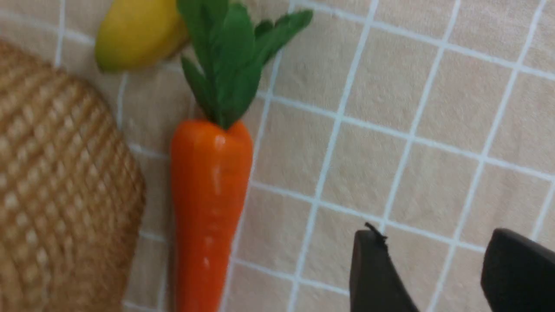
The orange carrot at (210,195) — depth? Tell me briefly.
Maybe 7.9 inches.
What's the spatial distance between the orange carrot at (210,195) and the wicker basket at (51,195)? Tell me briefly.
~2.9 inches
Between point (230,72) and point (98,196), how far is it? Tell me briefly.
Best guess: 3.1 inches.
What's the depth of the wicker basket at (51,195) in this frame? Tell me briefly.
About 5.6 inches.
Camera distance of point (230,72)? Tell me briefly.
It's roughly 7.2 inches from the lens.
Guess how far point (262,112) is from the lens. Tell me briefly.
I'd say 8.7 inches.
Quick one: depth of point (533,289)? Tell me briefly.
About 3.6 inches.
